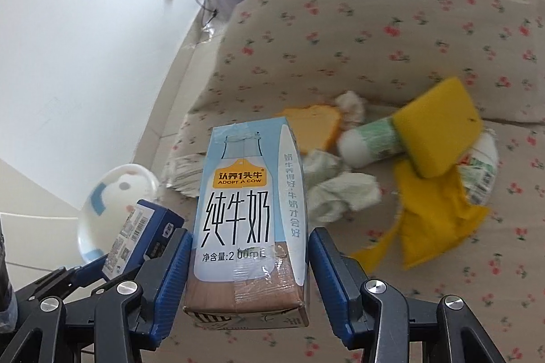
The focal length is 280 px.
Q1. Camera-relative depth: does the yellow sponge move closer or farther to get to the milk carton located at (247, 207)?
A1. Closer.

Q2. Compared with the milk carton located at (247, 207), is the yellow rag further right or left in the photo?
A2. Right.

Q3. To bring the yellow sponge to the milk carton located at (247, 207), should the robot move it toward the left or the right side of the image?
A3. Left.

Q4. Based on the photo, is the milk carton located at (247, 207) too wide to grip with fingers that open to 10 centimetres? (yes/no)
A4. No.

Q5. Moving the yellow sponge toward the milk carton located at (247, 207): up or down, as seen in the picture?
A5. Down.

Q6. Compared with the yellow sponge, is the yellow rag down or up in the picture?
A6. Down.

